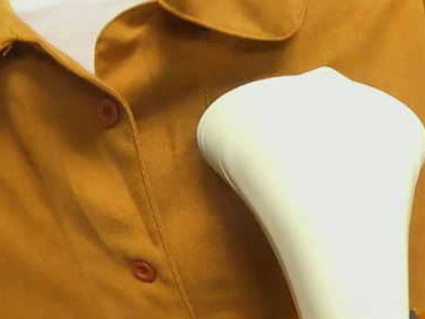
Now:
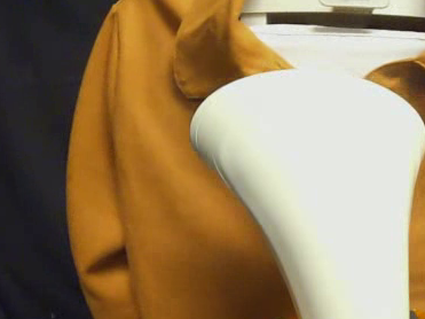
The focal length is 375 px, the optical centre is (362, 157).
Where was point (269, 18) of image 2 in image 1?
out of view
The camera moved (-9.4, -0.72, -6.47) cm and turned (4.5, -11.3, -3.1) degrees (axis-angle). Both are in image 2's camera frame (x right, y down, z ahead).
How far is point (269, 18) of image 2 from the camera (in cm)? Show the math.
In image 1: out of view, so can't triangulate
Depth ≈ 23.2 cm
